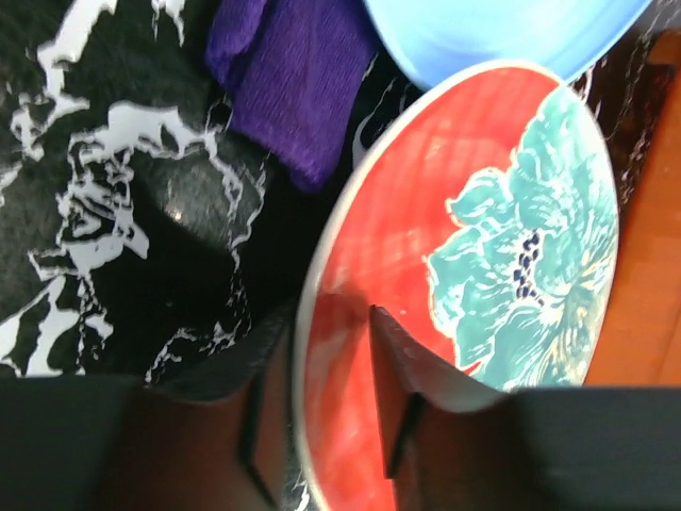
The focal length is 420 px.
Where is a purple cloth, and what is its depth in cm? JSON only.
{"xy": [289, 59], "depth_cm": 11.0}
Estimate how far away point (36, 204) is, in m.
0.104
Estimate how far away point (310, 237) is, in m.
0.152
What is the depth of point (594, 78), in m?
0.243
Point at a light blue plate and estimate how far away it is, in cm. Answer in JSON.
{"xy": [433, 37], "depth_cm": 15.2}
